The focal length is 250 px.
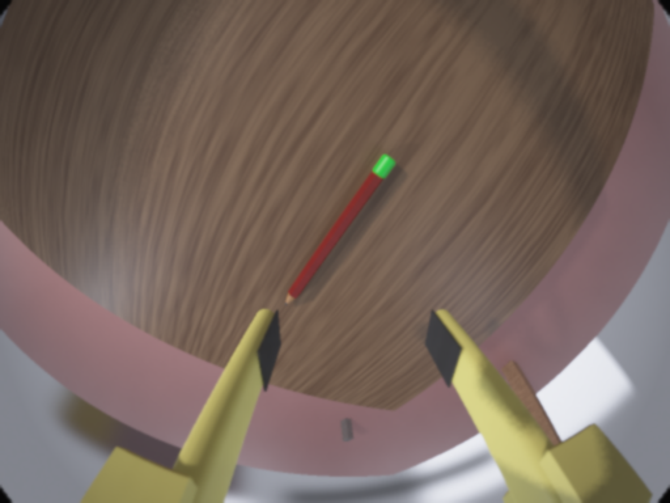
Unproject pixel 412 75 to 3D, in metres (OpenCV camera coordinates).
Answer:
(0.047, -0.107, 0.124)

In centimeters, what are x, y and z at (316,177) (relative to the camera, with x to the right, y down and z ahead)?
(-1.2, -4.6, 15.3)

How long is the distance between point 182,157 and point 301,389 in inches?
10.42

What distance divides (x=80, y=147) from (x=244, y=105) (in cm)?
14.7

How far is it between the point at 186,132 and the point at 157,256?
100 millimetres

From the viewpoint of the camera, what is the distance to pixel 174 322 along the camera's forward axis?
0.203 meters

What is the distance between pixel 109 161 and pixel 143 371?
224.1 cm

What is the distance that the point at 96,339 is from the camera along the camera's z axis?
1326 millimetres

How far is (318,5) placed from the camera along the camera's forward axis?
0.323 ft

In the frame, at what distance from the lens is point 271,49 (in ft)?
0.363

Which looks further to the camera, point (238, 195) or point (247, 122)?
point (238, 195)

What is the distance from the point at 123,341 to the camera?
4.359ft

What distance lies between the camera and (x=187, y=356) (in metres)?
1.410

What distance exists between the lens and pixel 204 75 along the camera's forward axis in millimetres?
113

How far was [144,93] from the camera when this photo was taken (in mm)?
110

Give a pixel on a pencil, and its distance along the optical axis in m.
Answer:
(342, 225), 0.161 m

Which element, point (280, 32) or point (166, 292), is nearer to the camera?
point (280, 32)

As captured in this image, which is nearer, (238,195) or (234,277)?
(238,195)
